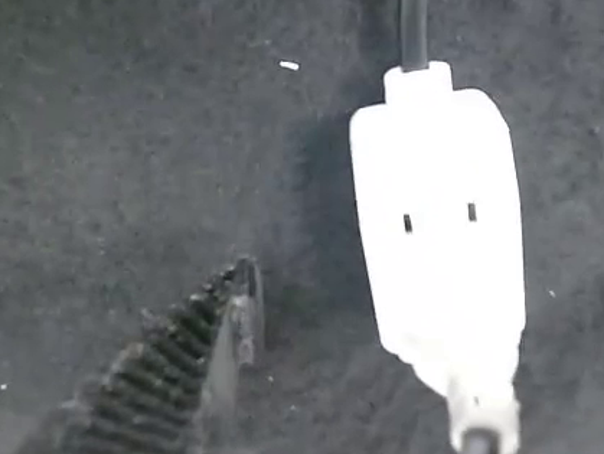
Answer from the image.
Is distance camera to the corded socket seen at (x=437, y=215) smaller than 20 centimetres?
Yes
Estimate the camera's range to the point at (x=208, y=349). Roughly is fine. Spell it out.
Eleven centimetres
What distance separates the point at (x=320, y=175) from the camera? Roughly is fine. Spell it out.
Thirteen centimetres
21 centimetres: is the point at (x=48, y=386) farther than that from the camera?
No
Distance of the point at (x=43, y=113) from camera < 6 centimetres?
No
Camera distance of the point at (x=294, y=130)? Roughly is fine. Spell it out.
Thirteen centimetres
